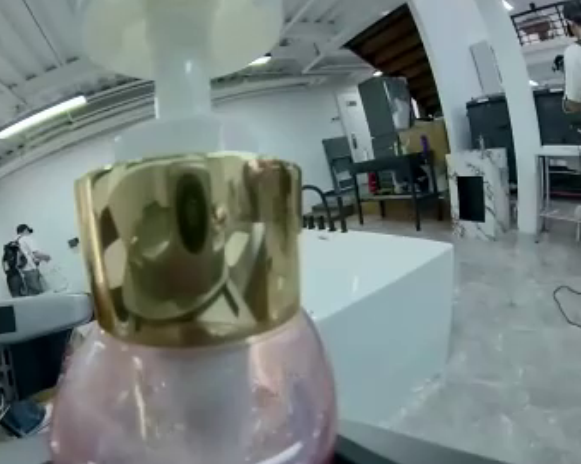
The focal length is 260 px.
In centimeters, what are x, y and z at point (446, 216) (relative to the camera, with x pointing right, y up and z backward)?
(196.0, 25.1, -324.1)

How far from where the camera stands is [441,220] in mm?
3236

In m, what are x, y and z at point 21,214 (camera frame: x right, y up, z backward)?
(-4.169, 0.540, -2.835)

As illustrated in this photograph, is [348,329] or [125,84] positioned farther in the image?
[125,84]

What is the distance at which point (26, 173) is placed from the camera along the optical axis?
286.8cm

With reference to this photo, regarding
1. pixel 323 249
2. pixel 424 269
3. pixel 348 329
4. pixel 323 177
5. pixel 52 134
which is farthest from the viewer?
pixel 323 177

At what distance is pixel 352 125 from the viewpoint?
572.8cm

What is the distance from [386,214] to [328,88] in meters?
3.177

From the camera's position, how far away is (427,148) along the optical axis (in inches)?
121.73

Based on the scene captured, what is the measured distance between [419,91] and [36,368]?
229.62 inches

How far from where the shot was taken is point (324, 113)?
543.1 centimetres

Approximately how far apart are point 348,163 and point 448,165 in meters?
3.157

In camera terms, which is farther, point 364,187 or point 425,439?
point 364,187

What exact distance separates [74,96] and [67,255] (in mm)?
2494

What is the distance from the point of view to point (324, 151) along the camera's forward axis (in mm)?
5427

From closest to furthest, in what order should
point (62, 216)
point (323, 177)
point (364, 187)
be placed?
point (62, 216), point (364, 187), point (323, 177)

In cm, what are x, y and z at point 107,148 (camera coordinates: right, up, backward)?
(-280.7, 149.4, -352.7)

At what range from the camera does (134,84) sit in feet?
9.817

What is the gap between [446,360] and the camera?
1094 mm

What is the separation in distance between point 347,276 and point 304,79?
4.951 m

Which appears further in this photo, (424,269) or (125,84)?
(125,84)

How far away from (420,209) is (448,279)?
111.90 inches

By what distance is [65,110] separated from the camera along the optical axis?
2.689 meters
